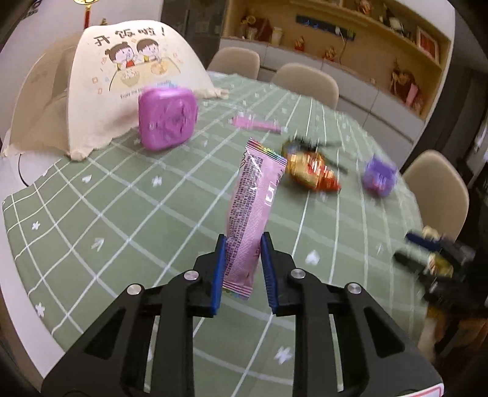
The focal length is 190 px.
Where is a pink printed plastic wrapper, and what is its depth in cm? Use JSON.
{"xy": [261, 170], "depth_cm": 13.3}
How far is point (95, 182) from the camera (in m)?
0.181
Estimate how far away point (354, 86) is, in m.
0.911
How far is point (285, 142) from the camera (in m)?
0.318
